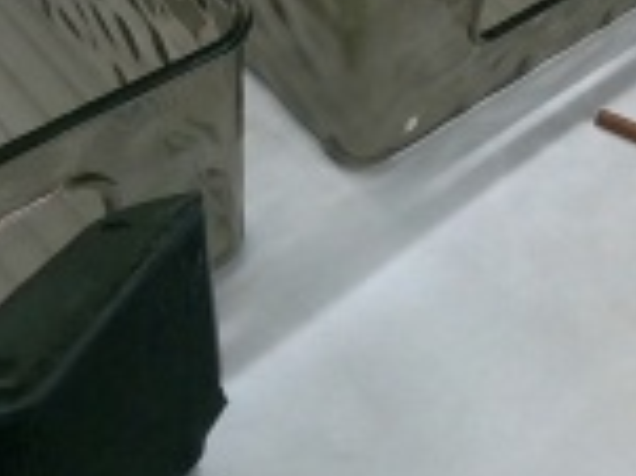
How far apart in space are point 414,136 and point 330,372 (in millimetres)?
71

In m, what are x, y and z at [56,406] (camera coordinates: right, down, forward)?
(-0.018, 0.012, 0.071)

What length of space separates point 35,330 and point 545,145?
0.664ft

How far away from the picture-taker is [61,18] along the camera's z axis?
0.26m

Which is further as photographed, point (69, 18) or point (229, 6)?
point (69, 18)

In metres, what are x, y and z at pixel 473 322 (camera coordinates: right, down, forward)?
(0.039, 0.021, 0.225)

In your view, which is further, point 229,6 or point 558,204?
point 558,204

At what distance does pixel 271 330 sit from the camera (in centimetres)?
22.2

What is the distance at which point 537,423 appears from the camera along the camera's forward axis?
0.21m

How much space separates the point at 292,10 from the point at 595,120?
98mm

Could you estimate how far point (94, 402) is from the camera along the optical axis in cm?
7.6

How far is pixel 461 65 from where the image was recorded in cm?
23.4

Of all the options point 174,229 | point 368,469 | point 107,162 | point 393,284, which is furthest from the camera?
point 393,284

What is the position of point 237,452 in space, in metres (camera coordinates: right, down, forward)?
(-0.016, 0.046, 0.206)

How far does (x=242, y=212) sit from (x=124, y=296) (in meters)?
0.14

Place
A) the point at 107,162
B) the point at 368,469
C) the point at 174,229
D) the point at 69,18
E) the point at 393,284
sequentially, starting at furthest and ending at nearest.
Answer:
the point at 69,18
the point at 393,284
the point at 368,469
the point at 107,162
the point at 174,229

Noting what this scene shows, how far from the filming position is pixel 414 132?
246mm

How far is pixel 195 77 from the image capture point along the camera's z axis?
166mm

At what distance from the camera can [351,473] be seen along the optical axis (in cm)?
20.4

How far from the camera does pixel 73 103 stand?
0.831 ft

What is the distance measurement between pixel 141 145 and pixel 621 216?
13.5 centimetres

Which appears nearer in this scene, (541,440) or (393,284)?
(541,440)

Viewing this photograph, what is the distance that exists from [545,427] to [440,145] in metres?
0.09
